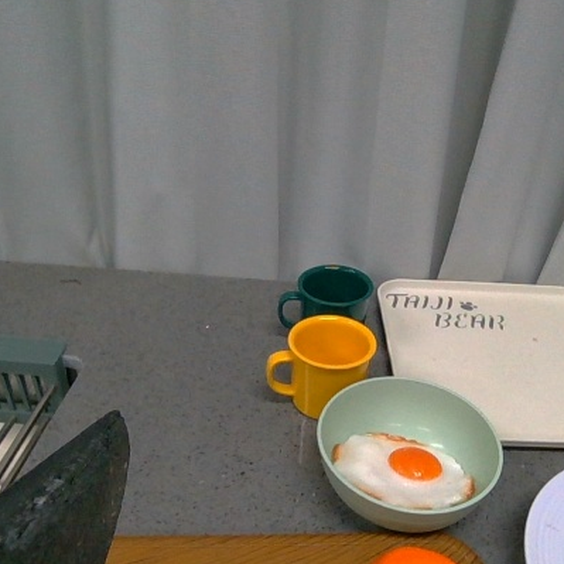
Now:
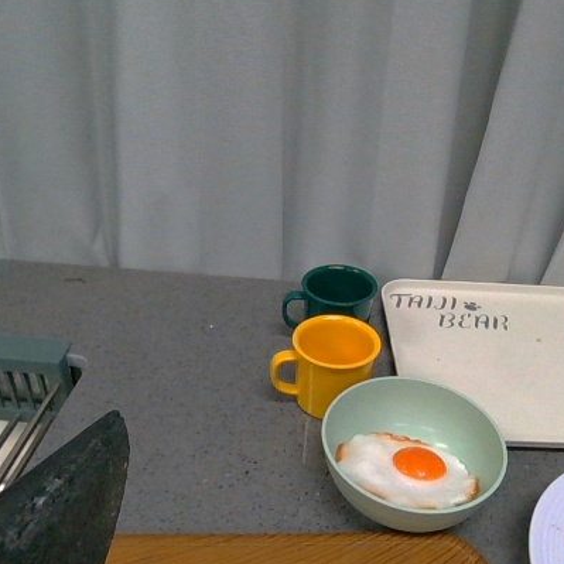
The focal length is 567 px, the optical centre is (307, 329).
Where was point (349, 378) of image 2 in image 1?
[345, 378]
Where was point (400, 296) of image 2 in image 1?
[396, 296]
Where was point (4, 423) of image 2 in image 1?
[0, 424]
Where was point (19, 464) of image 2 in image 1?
[14, 466]
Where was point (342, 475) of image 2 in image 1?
[338, 476]
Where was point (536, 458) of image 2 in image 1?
[532, 458]
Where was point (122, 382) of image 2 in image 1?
[118, 383]
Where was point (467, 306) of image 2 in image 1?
[463, 305]
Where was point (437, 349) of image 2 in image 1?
[433, 349]
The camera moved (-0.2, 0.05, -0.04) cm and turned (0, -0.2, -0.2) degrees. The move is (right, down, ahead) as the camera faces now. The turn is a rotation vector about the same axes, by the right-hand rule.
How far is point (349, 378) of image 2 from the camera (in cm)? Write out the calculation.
Same point in image 1: (345, 378)
Lens distortion: small
Corrected for the turn = (345, 378) rotated by (0, 0.2, 0.2) degrees = (347, 378)
Shift in x = 347 - 349 = -2 px, too small to triangulate
Estimated depth ~ 46.6 cm
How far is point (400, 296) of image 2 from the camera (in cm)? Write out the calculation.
Same point in image 1: (396, 296)
Lens distortion: small
Corrected for the turn = (396, 296) rotated by (0, 0.2, 0.2) degrees = (398, 296)
Shift in x = 398 - 400 = -2 px, too small to triangulate
Estimated depth ~ 68.2 cm
